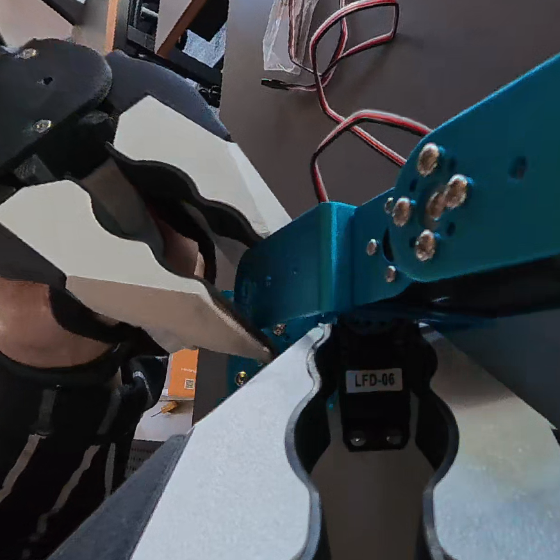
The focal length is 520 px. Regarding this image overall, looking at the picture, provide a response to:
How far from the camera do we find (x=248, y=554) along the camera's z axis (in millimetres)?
69

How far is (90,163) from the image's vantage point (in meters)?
0.216

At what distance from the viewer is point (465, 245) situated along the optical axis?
0.076 metres

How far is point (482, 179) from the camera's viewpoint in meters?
0.074

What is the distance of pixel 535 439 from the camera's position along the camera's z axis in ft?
0.268

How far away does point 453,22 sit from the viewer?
19.8 cm

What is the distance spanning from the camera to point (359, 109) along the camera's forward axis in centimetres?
23.8

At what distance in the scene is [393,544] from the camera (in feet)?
0.523
